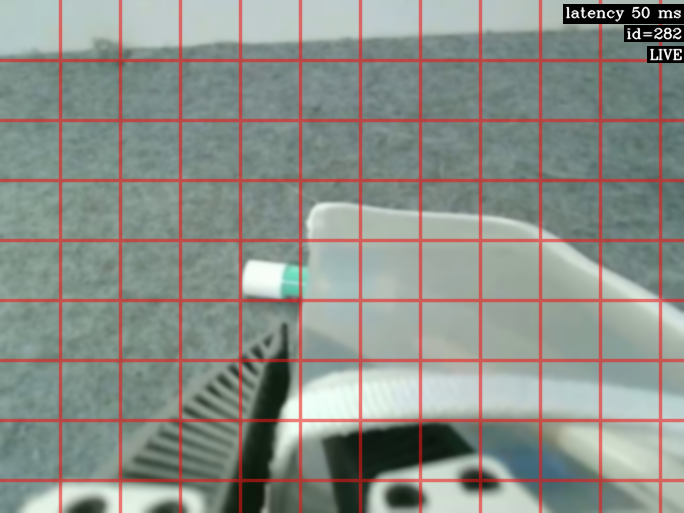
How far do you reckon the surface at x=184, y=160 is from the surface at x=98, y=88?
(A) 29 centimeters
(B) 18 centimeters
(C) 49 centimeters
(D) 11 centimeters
D
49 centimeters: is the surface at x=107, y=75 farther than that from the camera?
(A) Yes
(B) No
B
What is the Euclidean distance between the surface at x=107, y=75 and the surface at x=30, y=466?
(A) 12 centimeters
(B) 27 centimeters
B
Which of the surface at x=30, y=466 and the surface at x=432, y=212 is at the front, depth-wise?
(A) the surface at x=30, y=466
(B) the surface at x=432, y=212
A
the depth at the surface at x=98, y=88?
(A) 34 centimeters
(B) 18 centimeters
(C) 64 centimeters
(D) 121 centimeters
A
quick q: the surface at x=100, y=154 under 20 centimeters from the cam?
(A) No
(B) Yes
A
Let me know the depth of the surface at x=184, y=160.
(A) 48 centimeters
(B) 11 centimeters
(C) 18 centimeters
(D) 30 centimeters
D
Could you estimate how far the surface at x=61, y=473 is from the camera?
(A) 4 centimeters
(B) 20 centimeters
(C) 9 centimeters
B
